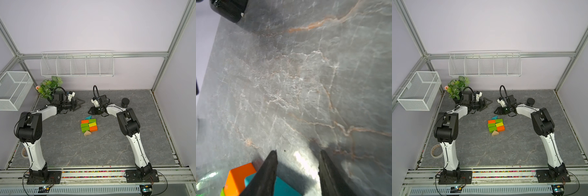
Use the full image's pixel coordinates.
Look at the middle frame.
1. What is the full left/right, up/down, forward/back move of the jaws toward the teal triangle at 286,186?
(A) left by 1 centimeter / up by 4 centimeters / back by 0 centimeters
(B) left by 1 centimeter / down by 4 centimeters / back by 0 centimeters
B
